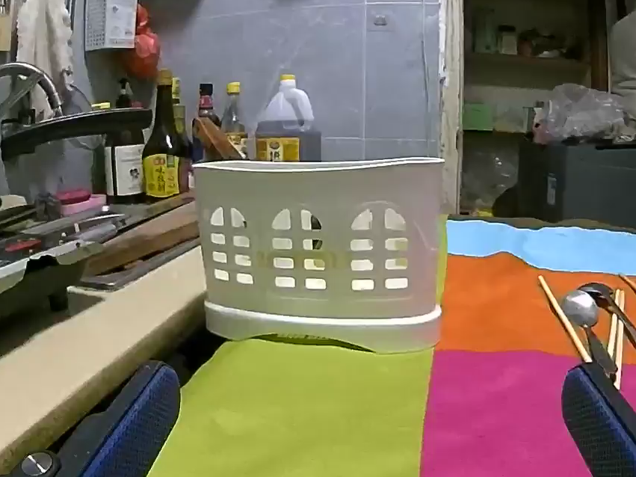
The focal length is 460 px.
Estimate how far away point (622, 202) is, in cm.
124.7
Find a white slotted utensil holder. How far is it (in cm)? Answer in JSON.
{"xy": [323, 257], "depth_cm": 30.2}
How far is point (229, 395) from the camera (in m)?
0.248
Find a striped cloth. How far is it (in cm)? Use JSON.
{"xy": [514, 448], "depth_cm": 20.1}
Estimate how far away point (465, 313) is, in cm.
37.2
